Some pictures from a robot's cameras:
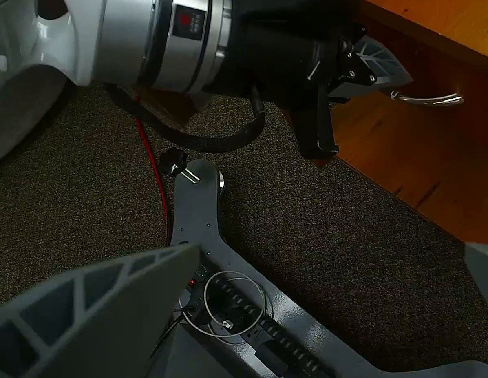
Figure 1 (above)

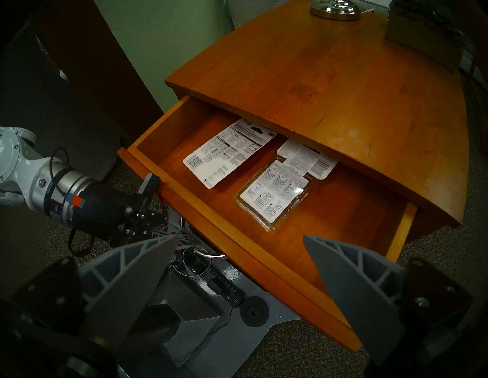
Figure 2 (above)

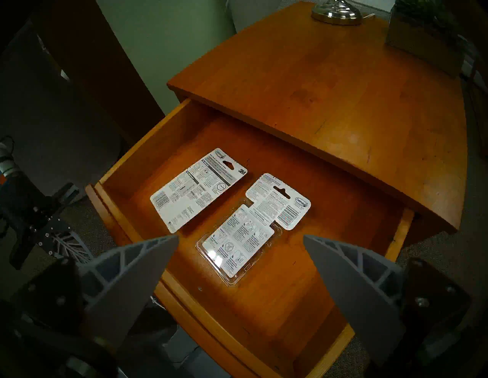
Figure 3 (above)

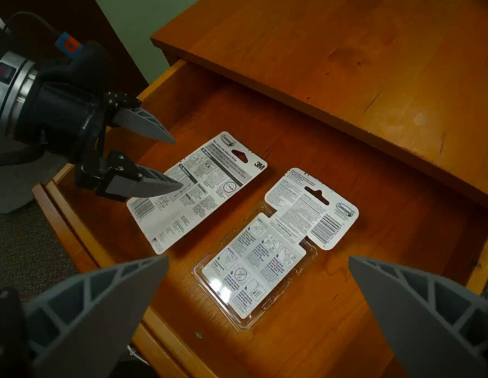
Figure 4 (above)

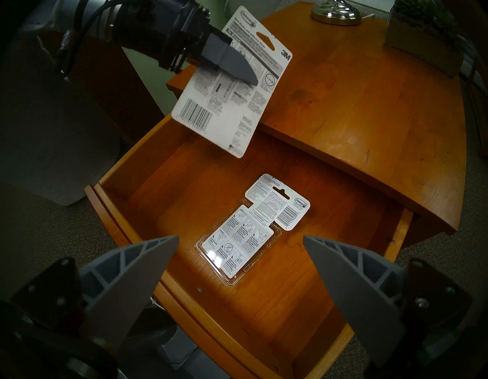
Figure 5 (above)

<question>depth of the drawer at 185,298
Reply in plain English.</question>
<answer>The depth is 20.7 centimeters.</answer>
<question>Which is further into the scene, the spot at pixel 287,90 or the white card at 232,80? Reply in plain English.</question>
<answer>The more distant is the spot at pixel 287,90.</answer>
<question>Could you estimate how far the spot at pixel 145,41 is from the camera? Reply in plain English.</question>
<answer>I'd estimate 15.3 centimeters.</answer>
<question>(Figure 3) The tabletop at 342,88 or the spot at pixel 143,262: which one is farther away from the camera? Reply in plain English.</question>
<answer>It would be the tabletop at 342,88.</answer>
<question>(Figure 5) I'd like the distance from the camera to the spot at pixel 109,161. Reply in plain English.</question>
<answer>Roughly 108.7 centimeters.</answer>
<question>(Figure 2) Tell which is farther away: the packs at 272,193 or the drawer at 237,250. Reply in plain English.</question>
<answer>The packs, I'd say.</answer>
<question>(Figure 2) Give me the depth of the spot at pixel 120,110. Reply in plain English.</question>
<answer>62.8 centimeters, roughly.</answer>
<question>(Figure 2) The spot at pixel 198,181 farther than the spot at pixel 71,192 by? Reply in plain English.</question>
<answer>by 17.2 centimeters</answer>
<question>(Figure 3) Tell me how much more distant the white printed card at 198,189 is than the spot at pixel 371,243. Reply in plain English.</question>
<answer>Roughly 7.8 centimeters farther from the camera.</answer>
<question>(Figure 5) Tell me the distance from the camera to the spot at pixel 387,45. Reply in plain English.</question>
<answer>33.8 centimeters from the camera.</answer>
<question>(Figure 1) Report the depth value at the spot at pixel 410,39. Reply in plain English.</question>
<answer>26.3 centimeters or so.</answer>
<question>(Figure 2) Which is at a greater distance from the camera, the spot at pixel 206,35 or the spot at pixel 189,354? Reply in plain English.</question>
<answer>The more distant is the spot at pixel 206,35.</answer>
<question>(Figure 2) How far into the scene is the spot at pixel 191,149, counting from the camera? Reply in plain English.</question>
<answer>Maybe 40.8 centimeters.</answer>
